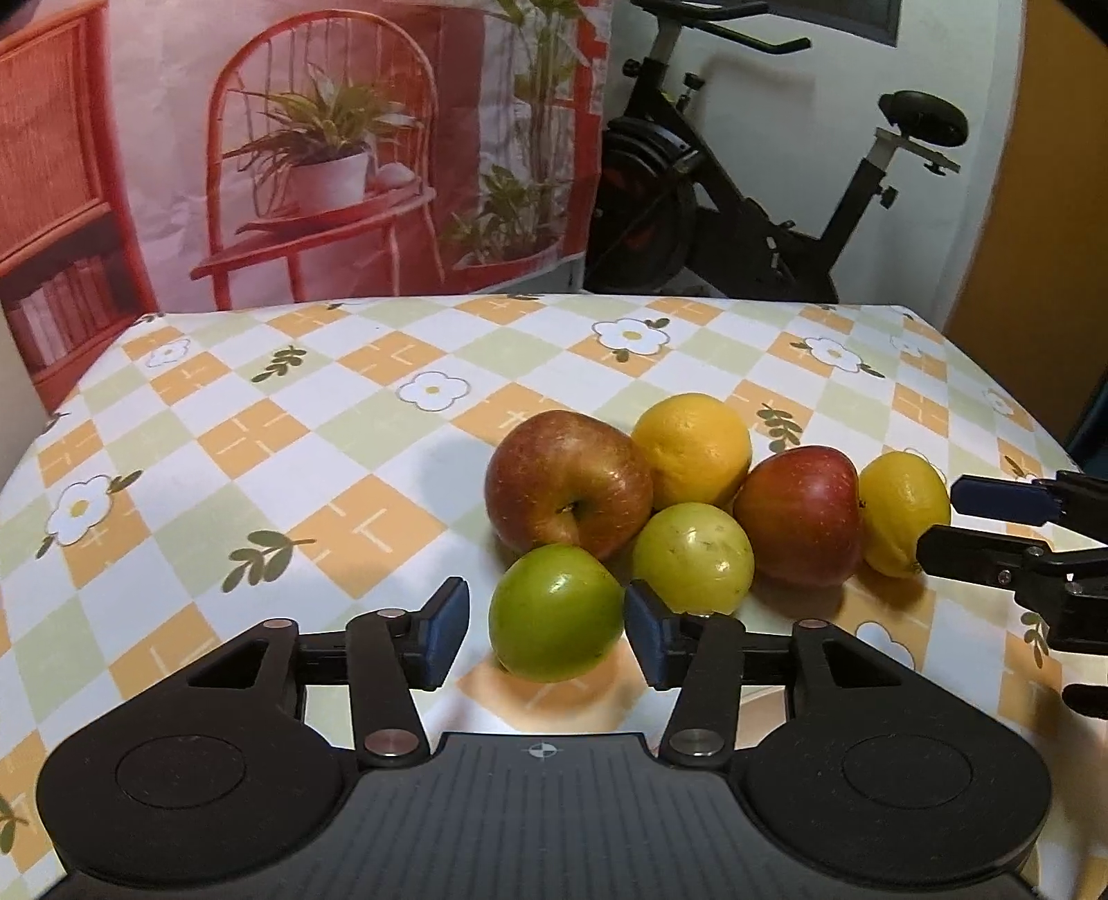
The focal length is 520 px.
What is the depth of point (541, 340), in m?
0.360
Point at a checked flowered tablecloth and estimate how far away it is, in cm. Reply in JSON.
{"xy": [345, 430], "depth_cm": 27.6}
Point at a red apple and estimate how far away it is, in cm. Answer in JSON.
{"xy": [799, 512], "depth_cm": 18.2}
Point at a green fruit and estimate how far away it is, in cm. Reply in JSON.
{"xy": [557, 613], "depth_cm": 14.8}
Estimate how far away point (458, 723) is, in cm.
16.6
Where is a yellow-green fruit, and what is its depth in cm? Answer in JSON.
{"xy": [692, 554], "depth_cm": 17.7}
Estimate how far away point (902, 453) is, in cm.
20.8
